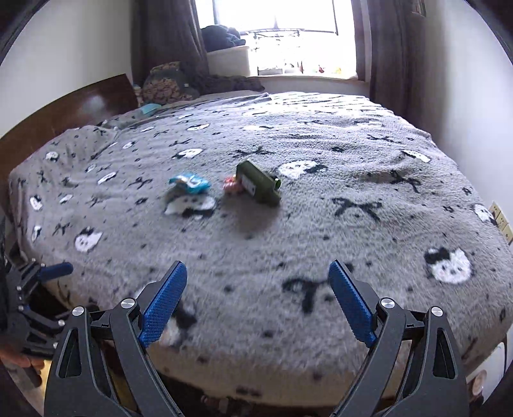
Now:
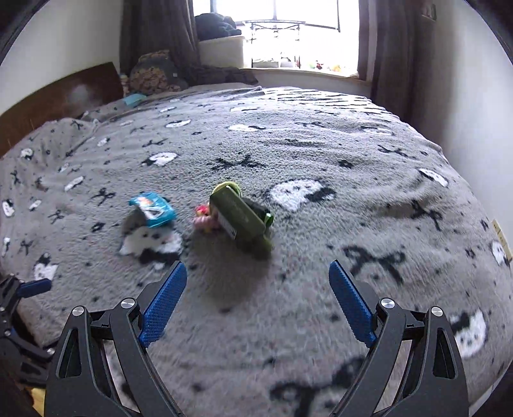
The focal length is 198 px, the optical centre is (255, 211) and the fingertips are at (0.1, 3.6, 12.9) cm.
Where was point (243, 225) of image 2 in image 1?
[260, 182]
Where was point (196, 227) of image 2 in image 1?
[225, 190]
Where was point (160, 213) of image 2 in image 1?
[197, 183]
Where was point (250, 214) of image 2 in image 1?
[265, 176]
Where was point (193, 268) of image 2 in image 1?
[224, 216]
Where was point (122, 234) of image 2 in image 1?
[165, 202]
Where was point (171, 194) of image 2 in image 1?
[202, 174]
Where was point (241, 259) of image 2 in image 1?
[258, 208]
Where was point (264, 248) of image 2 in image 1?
[275, 199]
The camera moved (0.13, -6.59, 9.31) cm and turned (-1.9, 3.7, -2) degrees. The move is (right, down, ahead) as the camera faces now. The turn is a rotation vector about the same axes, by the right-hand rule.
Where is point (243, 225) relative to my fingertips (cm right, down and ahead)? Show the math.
Match in image 1: (260, 182)
Lens distortion: small
Without the rotation = (260, 182) rotated by (1.9, -3.7, 2) degrees = (248, 175)
Disparity in y = 175 - 225 = -50 px
Pixels from centre = 175 - 211 = -36 px
Depth = (focal length * move down - pixels from centre * move ahead) / disparity = (198 * (-6.59) - (-36) * 9.31) / (-50) = (-1304.82 - (-335.16)) / (-50) = -969.66 / (-50) = 19.4 cm
Right of the camera = (x - centre x) * depth / focal length = (243 - 255) * 19.4 / 198 = -1.2 cm
Down from the camera = (y - centre y) * depth / focal length = (225 - 211) * 19.4 / 198 = 1.4 cm
Offset = (right, down, depth) - fingertips = (-1.2, 1.4, 19.4) - (0.1, 3.6, 12.9) = (-1.3, -2.2, 6.5) cm
Between the fingers? no
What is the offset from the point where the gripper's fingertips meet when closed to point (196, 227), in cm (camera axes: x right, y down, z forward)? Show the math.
Match in image 1: (225, 190)
Lens distortion: small
Without the rotation = (225, 190) rotated by (1.9, -3.7, 2) degrees = (213, 182)
Disparity in y = 182 - 227 = -45 px
Pixels from centre = 182 - 211 = -29 px
Depth = (focal length * move down - pixels from centre * move ahead) / disparity = (198 * (-6.59) - (-29) * 9.31) / (-45) = (-1304.82 - (-269.99)) / (-45) = -1034.83 / (-45) = 23.0 cm
Right of the camera ~ -7.0 cm
Down from the camera ~ 1.9 cm
Offset = (right, down, depth) - fingertips = (-7.0, 1.9, 23.0) - (0.1, 3.6, 12.9) = (-7.1, -1.7, 10.1) cm
Between the fingers? no
